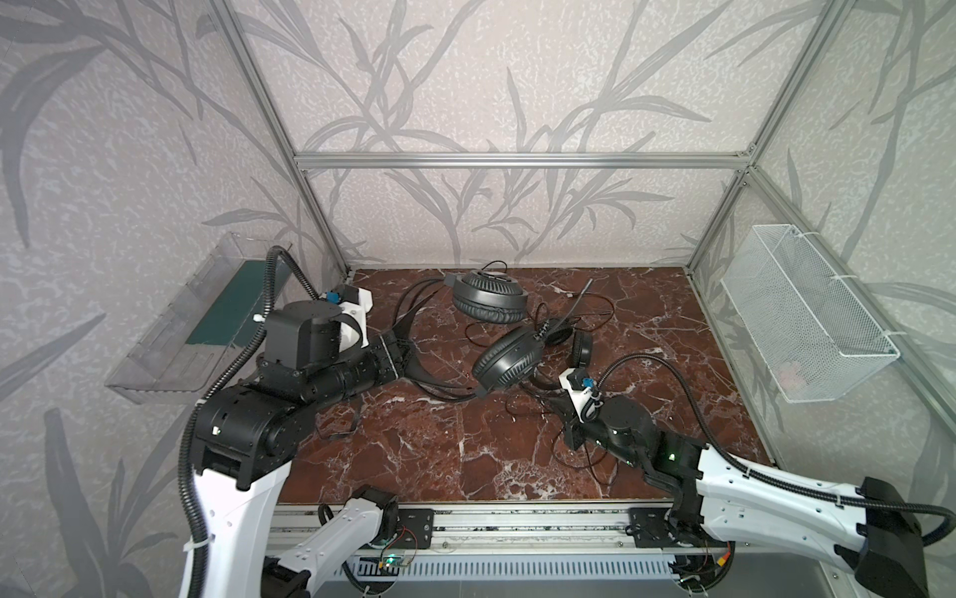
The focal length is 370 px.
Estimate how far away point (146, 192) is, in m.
0.59
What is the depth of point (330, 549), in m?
0.51
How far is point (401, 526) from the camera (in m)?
0.75
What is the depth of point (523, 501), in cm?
79.3
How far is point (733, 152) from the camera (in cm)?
97.1
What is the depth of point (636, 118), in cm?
91.2
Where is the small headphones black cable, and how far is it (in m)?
(569, 295), 1.160 m
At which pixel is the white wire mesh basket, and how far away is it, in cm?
(807, 351), 79.0 cm
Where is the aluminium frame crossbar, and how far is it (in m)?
(302, 160), 0.957 m
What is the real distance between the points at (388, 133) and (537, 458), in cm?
87.4
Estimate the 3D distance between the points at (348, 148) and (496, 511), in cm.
94.7
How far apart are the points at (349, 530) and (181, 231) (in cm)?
59.0
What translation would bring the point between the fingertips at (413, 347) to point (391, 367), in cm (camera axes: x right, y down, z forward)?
-0.1, 1.1, -10.9
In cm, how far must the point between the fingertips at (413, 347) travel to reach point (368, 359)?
11.2
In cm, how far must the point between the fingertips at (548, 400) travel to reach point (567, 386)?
11.6
